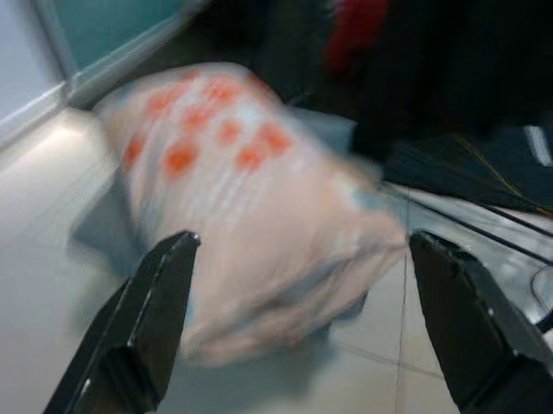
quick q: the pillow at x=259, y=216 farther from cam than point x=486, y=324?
Yes
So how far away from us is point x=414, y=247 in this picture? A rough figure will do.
Around 108 mm
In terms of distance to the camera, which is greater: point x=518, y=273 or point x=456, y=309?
Point x=518, y=273
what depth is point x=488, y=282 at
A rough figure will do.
Around 77 mm
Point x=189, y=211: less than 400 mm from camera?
No
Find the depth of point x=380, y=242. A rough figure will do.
Around 590 mm
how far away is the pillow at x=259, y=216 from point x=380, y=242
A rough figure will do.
Around 211 mm
